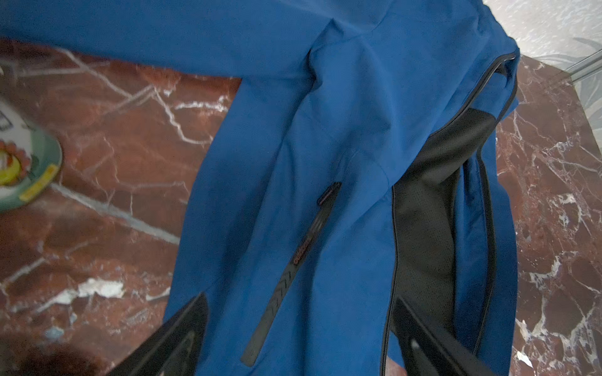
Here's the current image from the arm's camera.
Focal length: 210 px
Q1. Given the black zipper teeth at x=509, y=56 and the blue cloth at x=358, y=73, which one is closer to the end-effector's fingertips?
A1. blue cloth

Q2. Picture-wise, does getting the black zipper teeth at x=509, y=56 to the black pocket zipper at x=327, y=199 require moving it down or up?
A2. down

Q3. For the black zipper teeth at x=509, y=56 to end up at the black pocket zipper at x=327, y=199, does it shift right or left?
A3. left

